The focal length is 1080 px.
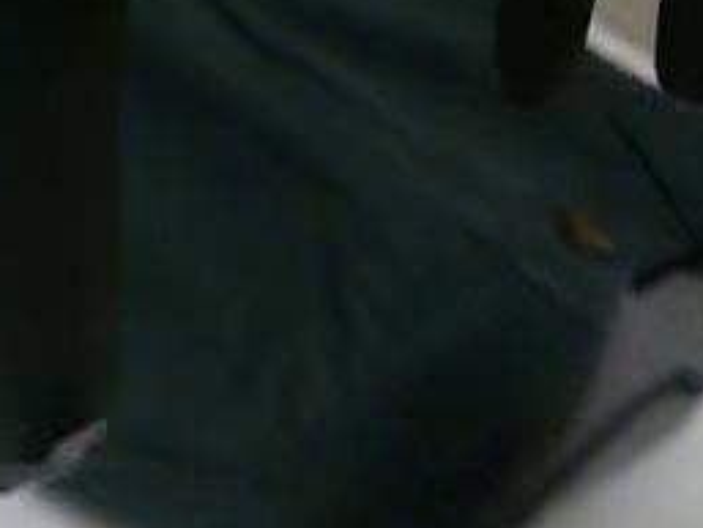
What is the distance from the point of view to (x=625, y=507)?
26.8cm

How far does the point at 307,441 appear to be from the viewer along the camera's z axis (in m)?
0.25

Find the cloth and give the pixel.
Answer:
(326,269)

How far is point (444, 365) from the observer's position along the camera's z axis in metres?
0.29

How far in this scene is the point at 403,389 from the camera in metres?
0.28

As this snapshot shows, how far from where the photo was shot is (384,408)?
27.0cm
